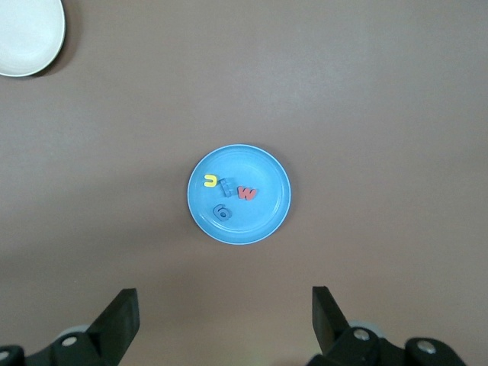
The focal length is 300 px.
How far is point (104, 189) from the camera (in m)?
0.588
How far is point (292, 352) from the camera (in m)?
0.669
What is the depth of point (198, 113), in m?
0.556
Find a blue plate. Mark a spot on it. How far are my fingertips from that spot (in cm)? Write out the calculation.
Where the fingertips would meet: pixel (226, 291), depth ≈ 16.4 cm
Blue plate: pixel (259, 225), depth ≈ 59.2 cm
Ahead = object depth - fingertip depth = 59.2 - 16.4 = 42.8 cm
Right of the fingertips ≈ 3.9 cm
Down from the fingertips ≈ 2.2 cm
Total distance = sqrt(ahead^2 + right^2 + down^2) = sqrt(42.8^2 + 3.9^2 + 2.2^2) = 43.0 cm
